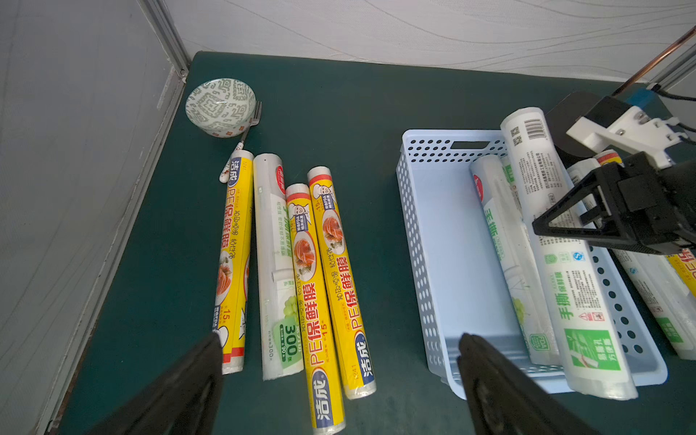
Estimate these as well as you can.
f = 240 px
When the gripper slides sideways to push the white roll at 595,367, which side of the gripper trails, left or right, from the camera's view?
left
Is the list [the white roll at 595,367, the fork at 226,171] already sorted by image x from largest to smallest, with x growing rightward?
yes
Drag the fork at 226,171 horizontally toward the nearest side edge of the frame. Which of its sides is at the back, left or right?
right
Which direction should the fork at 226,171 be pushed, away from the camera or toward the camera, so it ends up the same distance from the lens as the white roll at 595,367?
toward the camera
